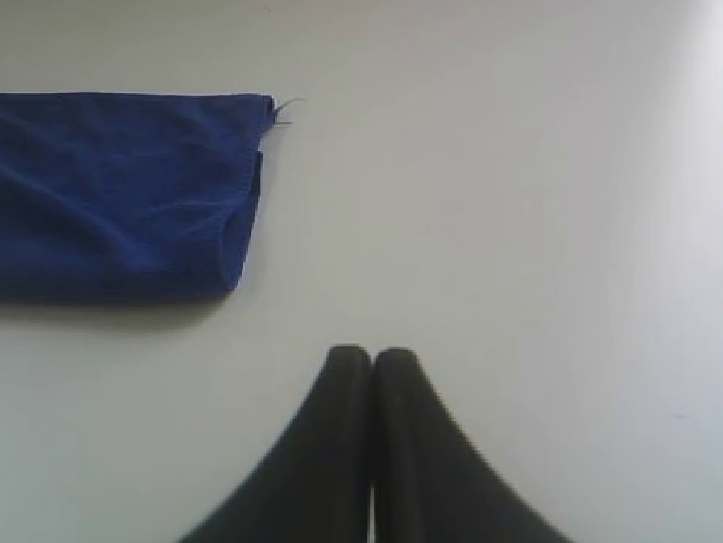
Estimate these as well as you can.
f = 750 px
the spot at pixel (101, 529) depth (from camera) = 27.7cm.
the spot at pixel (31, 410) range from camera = 31.7cm.
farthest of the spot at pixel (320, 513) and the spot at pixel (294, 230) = The spot at pixel (294, 230).
